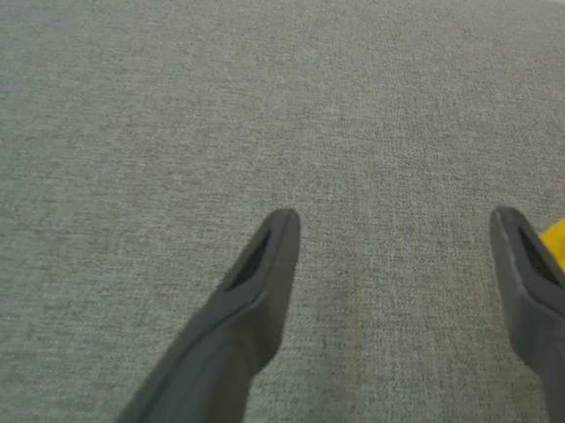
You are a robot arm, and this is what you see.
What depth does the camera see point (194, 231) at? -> 17 cm
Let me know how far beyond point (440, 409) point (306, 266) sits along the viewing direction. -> 3 cm
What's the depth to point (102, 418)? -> 14 cm
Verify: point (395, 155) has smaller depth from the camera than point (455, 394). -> no
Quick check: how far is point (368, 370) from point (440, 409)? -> 2 cm
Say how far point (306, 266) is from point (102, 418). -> 6 cm
